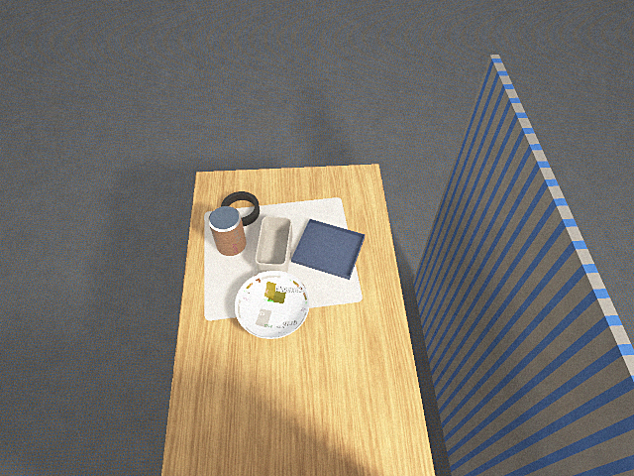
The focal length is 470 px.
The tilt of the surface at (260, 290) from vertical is 58 deg.
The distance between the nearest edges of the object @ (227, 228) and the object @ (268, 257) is 0.04 m.
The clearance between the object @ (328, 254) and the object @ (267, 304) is 0.06 m.
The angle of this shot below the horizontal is 56 deg.
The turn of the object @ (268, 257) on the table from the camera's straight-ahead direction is 5 deg.
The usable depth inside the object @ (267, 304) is 0.04 m.
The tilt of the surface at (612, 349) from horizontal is 90 deg.
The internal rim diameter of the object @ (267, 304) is 0.16 m.
